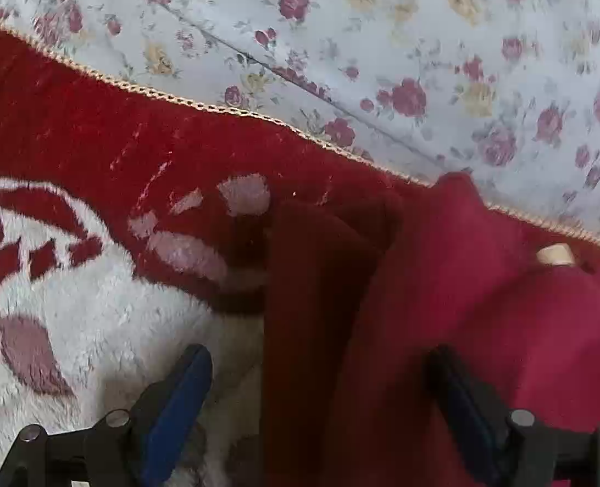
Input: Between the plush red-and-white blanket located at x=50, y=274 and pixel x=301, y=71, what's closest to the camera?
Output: plush red-and-white blanket located at x=50, y=274
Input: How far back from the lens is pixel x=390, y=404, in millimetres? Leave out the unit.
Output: 93
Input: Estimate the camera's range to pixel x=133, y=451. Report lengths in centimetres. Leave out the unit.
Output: 6.1
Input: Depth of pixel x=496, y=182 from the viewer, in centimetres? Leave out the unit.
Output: 22.0
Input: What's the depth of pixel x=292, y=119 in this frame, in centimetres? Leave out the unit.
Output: 22.2
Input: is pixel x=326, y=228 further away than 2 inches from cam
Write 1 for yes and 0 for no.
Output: 1
